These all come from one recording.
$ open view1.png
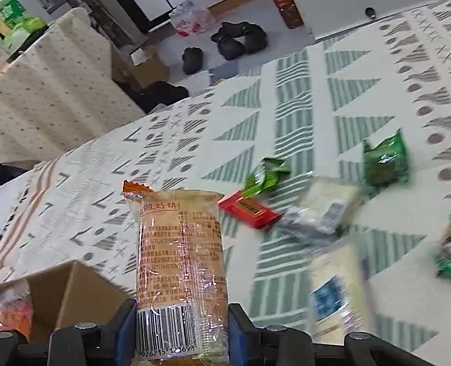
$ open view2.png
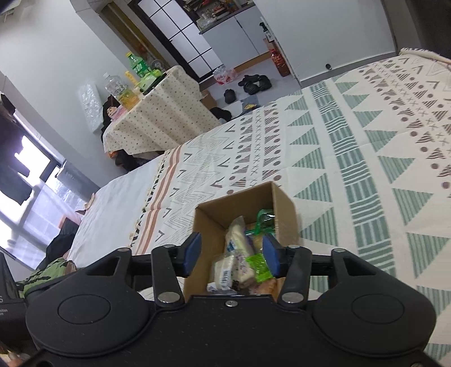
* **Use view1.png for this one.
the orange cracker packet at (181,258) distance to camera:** 14cm.
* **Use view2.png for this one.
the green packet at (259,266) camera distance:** 26cm.
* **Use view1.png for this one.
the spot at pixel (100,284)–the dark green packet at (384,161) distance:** 27cm.
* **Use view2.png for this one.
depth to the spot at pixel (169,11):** 220cm.
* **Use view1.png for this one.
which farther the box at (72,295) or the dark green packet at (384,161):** The dark green packet.
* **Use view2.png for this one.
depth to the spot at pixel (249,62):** 237cm.
